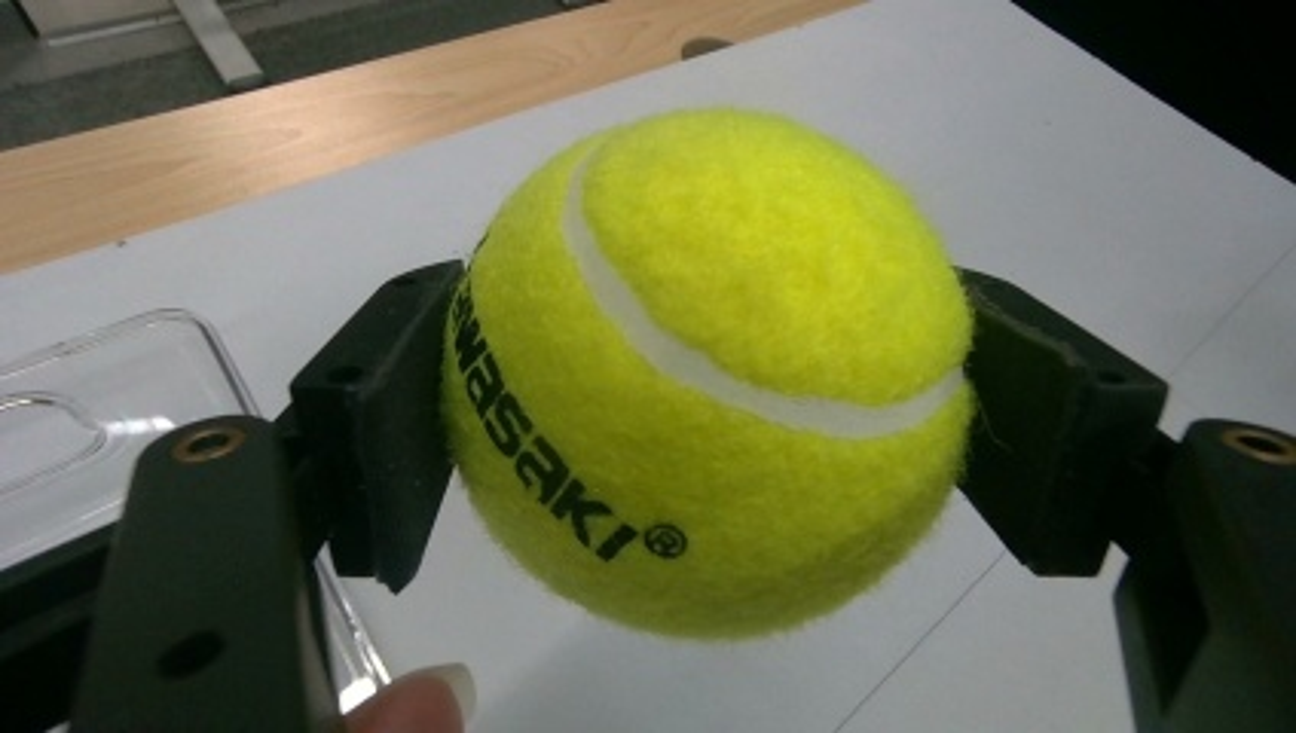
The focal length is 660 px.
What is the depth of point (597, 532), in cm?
7.7
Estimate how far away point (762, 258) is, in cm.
7.2
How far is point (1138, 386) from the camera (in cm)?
7.5
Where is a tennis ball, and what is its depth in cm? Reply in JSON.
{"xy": [707, 404], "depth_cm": 6.9}
